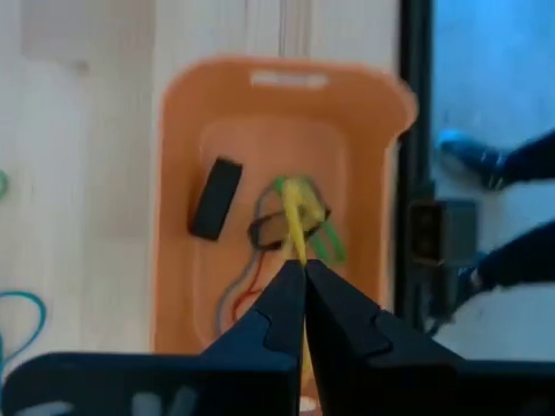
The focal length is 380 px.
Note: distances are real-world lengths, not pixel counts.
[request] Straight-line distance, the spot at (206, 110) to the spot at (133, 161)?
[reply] 6.7 cm
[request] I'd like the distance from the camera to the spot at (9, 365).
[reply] 25.3 cm
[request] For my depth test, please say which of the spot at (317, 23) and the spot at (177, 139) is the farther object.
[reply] The spot at (317, 23)
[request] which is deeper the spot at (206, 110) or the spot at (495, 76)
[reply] The spot at (495, 76)
